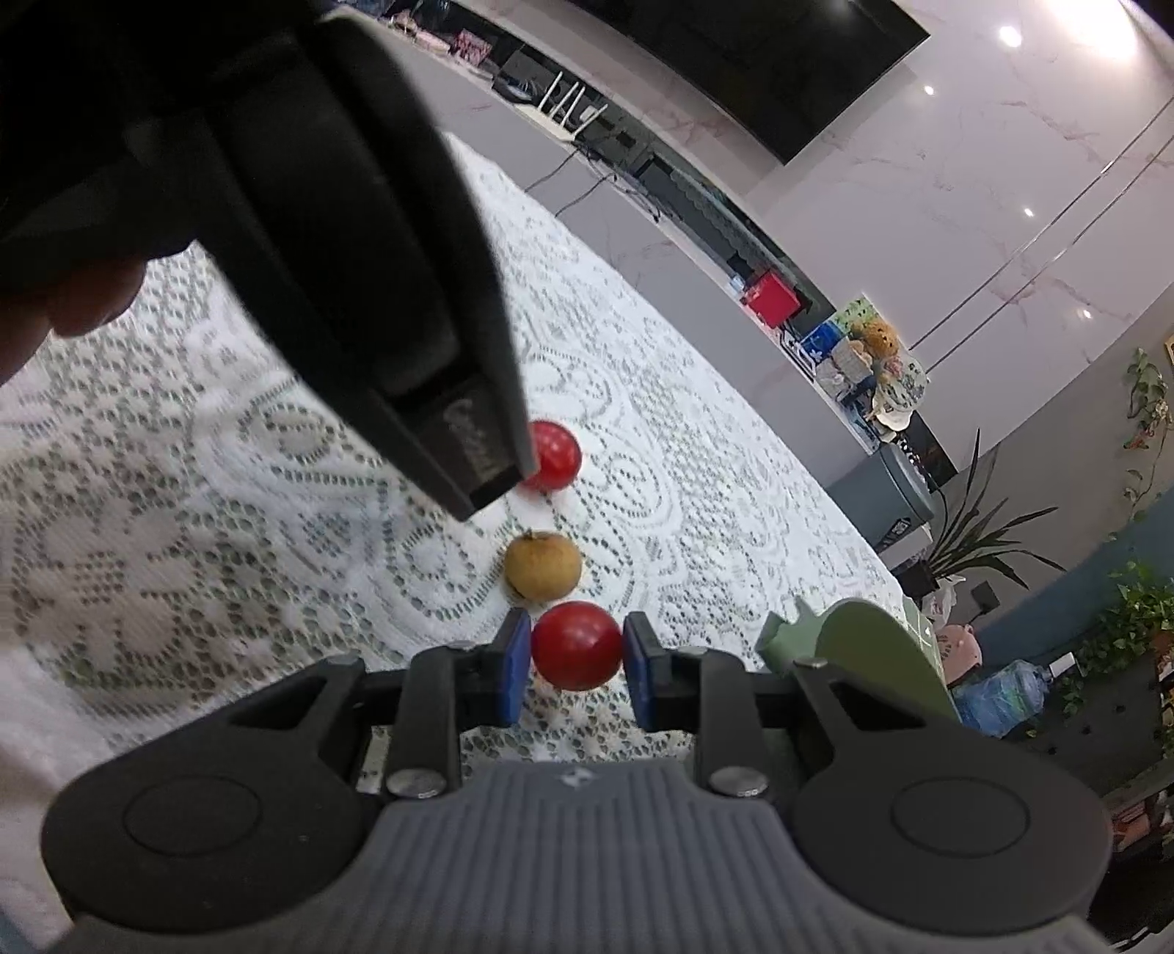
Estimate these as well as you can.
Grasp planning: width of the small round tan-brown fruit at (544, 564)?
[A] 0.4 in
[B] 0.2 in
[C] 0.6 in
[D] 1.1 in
D
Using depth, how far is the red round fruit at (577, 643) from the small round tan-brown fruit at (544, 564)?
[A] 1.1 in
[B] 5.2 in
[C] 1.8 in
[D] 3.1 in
C
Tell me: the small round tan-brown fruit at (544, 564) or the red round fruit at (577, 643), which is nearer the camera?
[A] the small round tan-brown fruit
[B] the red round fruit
B
